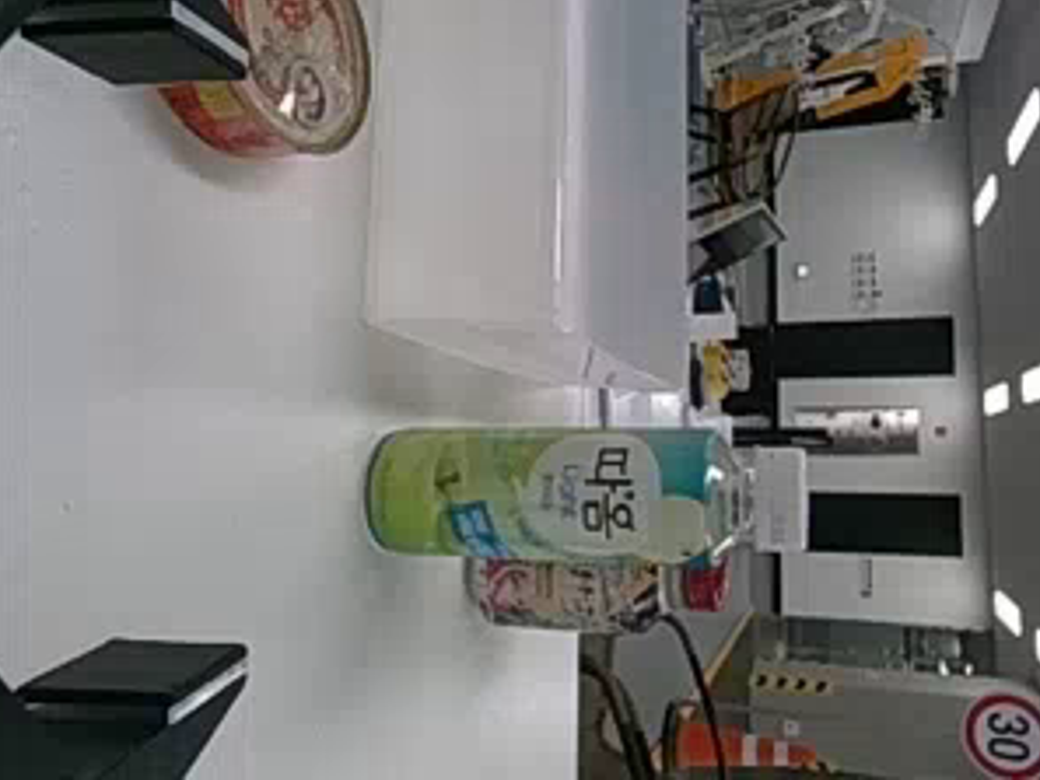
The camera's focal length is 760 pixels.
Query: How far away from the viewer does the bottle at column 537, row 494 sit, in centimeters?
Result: 28.5 cm
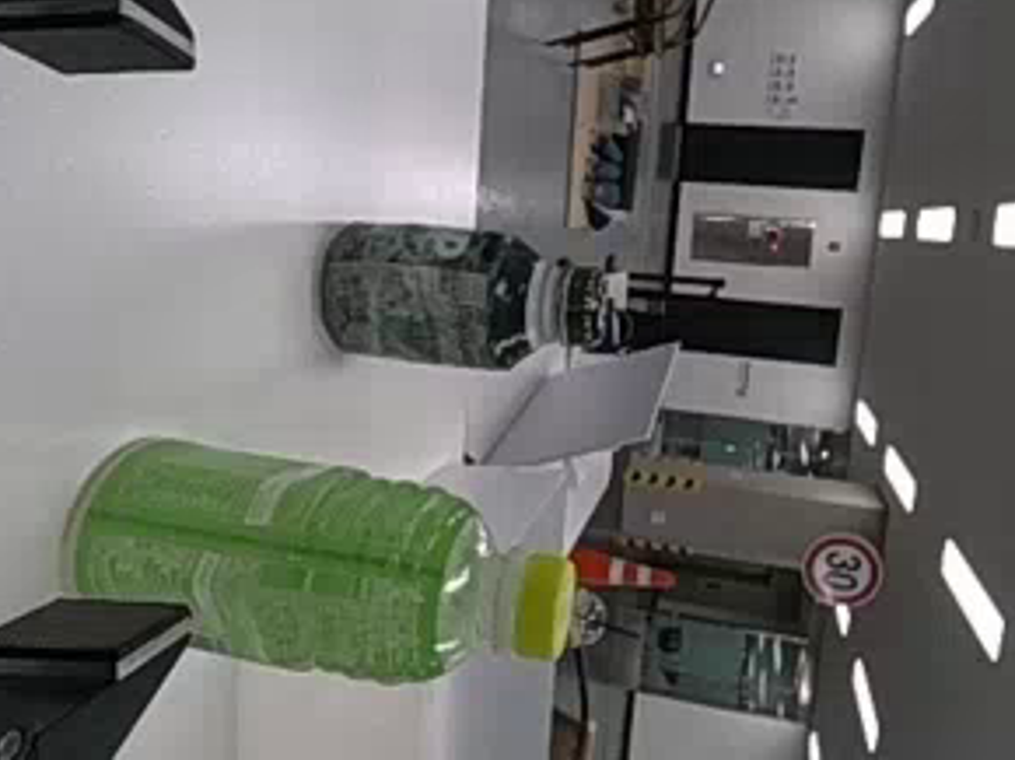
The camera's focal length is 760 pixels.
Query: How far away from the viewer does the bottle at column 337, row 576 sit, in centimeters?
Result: 21.3 cm
